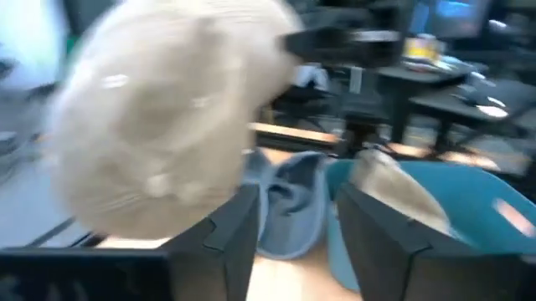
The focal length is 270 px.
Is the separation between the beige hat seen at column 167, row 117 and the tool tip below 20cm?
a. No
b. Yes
b
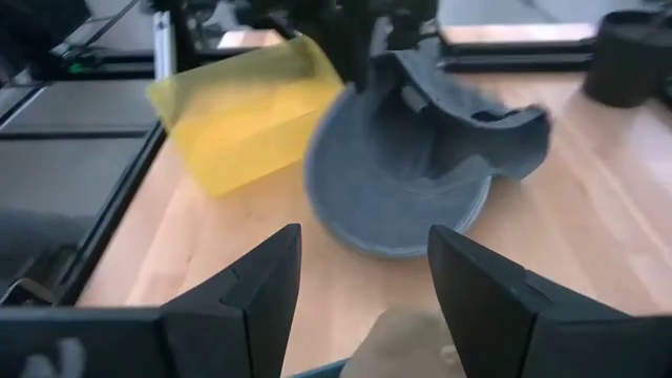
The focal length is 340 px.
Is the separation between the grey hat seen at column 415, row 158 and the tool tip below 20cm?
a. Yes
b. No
b
